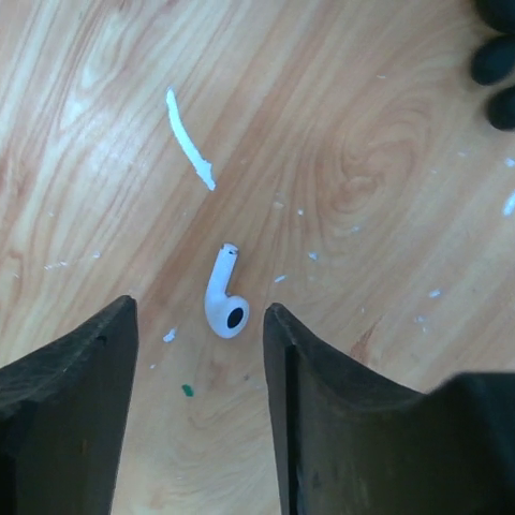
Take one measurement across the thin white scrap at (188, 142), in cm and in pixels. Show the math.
True span ≈ 3.2 cm
Edges: (166, 99), (213, 189)
Span in pixels = √((213 − 166)² + (189 − 99)²) = 102 px
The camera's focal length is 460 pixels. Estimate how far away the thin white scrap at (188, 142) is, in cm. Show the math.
Depth = focal length × true span / span in pixels = 460 × 3.2 / 102 = 14.4 cm
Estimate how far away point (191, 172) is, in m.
0.152
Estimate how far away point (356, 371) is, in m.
0.088
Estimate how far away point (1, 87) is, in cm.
14.6
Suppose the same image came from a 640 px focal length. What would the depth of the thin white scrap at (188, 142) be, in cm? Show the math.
Depth = focal length × true span / span in pixels = 640 × 3.2 / 102 = 20.1 cm
